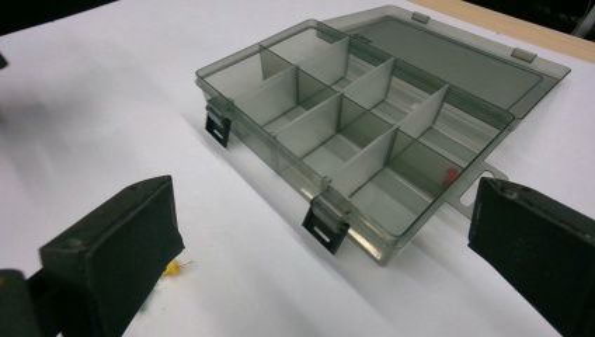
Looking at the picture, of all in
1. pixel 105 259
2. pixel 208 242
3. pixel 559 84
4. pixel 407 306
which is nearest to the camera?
pixel 105 259

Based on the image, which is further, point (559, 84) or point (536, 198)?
point (559, 84)

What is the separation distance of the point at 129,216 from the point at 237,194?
14.9cm

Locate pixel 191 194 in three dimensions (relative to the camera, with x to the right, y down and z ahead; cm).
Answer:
(-7.5, 1.9, 21.8)

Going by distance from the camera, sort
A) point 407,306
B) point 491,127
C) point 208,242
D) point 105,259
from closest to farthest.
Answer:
point 105,259 → point 407,306 → point 208,242 → point 491,127

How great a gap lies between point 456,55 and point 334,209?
0.247m

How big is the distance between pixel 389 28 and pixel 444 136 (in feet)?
0.553

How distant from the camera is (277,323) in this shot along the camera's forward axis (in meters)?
0.163

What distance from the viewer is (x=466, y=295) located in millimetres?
169

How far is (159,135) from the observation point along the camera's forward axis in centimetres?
25.7

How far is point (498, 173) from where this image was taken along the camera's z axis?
17.7cm

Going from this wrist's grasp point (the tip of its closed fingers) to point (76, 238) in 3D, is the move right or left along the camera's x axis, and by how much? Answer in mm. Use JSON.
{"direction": "left", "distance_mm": 52}

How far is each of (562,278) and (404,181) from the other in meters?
0.153

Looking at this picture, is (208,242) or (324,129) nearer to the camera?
(208,242)

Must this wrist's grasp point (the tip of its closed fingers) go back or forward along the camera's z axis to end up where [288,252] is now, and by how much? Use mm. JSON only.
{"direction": "forward", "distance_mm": 76}

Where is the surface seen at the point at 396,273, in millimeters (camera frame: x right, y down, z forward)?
(58, 62, 178)

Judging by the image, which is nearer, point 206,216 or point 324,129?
point 206,216

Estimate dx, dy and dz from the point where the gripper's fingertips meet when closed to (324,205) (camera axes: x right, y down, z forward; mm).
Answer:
(7, 15, 60)

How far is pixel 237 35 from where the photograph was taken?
0.359 metres

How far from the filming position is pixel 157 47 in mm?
348

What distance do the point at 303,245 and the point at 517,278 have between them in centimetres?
12.9

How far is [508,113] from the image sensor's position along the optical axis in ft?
0.652

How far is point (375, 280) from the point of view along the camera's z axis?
176mm

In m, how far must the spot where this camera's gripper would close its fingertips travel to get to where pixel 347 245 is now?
0.090

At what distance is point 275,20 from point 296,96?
0.173 m

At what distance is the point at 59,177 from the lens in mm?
231

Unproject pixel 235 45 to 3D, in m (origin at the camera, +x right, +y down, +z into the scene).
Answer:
(-0.070, -0.138, 0.344)
